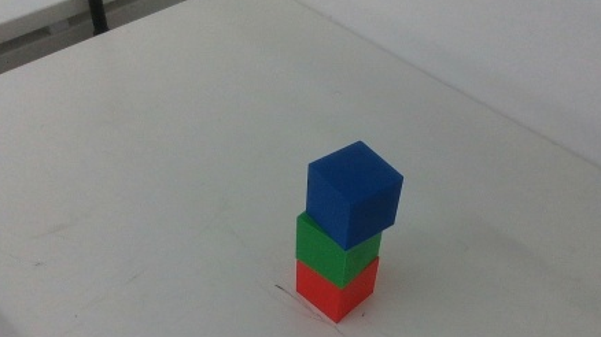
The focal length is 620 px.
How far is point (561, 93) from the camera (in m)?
0.69
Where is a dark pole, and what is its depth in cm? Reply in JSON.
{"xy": [99, 28], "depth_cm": 89.2}
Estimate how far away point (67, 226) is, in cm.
58.6
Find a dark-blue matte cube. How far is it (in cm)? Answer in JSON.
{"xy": [354, 184], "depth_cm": 43.7}
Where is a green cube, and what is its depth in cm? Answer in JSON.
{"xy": [339, 262], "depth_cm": 47.5}
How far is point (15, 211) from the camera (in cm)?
59.4
